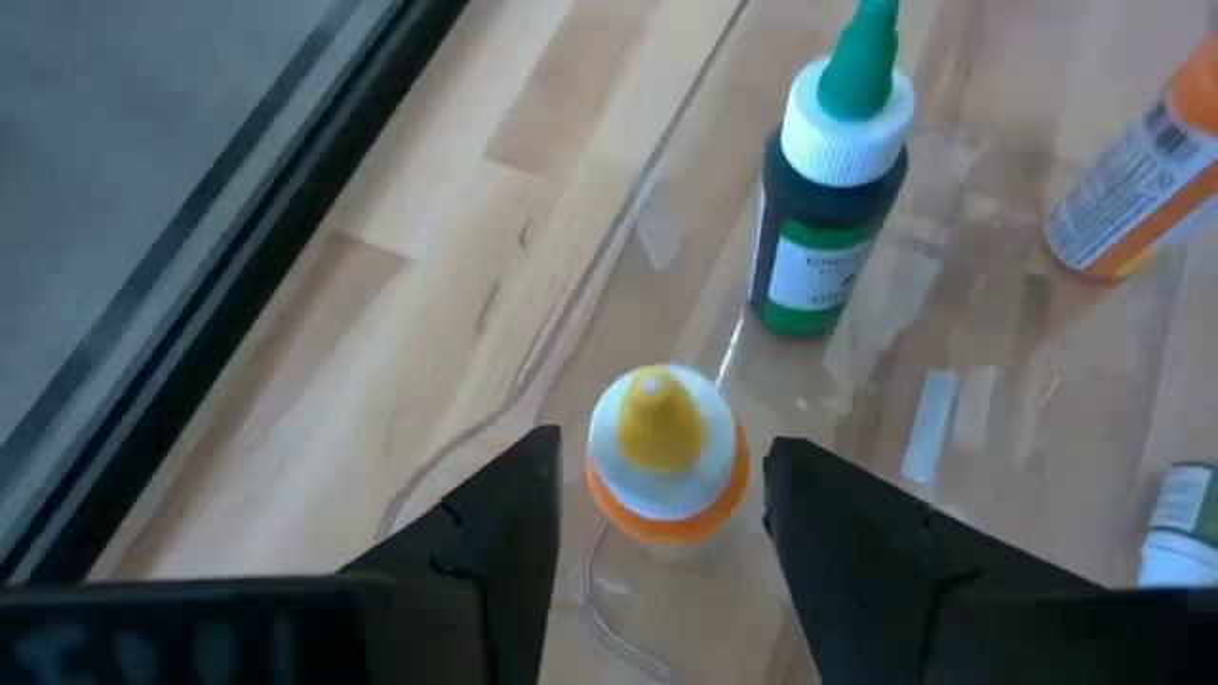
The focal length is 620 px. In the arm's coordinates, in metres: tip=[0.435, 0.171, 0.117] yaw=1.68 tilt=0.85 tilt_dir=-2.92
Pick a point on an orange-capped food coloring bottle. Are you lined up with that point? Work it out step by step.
Orange-capped food coloring bottle: pixel (663, 448)
Going straight down, the gripper lands at: (671, 455)
Gap right in the picture ≈ -0.001 m
Gap up in the picture ≈ -0.001 m
Picture right, in the arm's axes = (cos(yaw), sin(yaw)) = (cos(1.68), sin(1.68)) = (-0.109, 0.994)
Picture up, in the arm's axes = (-sin(yaw), cos(yaw)) = (-0.994, -0.109)
Move = gap right × picture right + gap up × picture up = -0.001 × (-0.109, 0.994) + (-0.001) × (-0.994, -0.109) = (0.001, -0.001) m
Target = tip + move = (0.435, 0.171) + (0.001, -0.001) = (0.436, 0.170) m
Distance to move = √(0.001² + (-0.001)²) = 0.001 m
Lined up (within 0.02 m)? 0.001 < 0.02, so yes
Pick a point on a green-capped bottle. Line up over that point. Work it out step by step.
Green-capped bottle: pixel (834, 181)
Going straight down, the gripper lands at: (671, 455)
Gap right in the picture ≈ 0.040 m
Gap up in the picture ≈ 0.065 m
Picture right, in the arm's axes = (cos(yaw), sin(yaw)) = (cos(1.68), sin(1.68)) = (-0.109, 0.994)
Picture up, in the arm's axes = (-sin(yaw), cos(yaw)) = (-0.994, -0.109)
Move = gap right × picture right + gap up × picture up = 0.040 × (-0.109, 0.994) + 0.065 × (-0.994, -0.109) = (-0.069, 0.033) m
Target = tip + move = (0.435, 0.171) + (-0.069, 0.033) = (0.366, 0.204) m
Distance to move = √((-0.069)² + 0.033²) = 0.076 m
Already lined up (within 0.02 m)? 0.076 ≥ 0.02, so no
